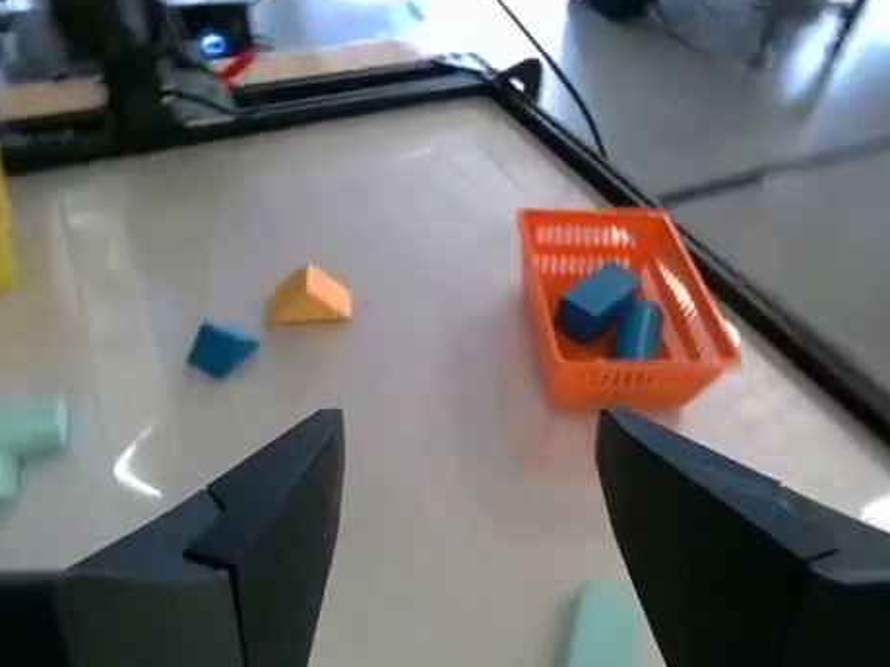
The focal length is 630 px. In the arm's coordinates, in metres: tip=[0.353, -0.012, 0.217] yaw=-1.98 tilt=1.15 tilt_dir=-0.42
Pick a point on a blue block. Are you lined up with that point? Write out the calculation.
Blue block: pixel (223, 349)
Spot straight below the gripper: below the image
Gap right in the image: about -0.136 m
Gap up in the image: about 0.211 m
Image right, in the arm's axes = (cos(yaw), sin(yaw)) = (cos(-1.98), sin(-1.98)) = (-0.398, -0.917)
Image up, in the arm's axes = (-sin(yaw), cos(yaw)) = (0.917, -0.398)
Move = gap right * image right + gap up * image up = -0.136 * (-0.398, -0.917) + 0.211 * (0.917, -0.398) = (0.248, 0.041) m
Goal = tip + move = (0.353, -0.012) + (0.248, 0.041) = (0.601, 0.029) m
Length of the move = sqrt(0.248^2 + 0.041^2) = 0.251 m
Lined up (within 0.02 m)? 0.251 >= 0.02, so no
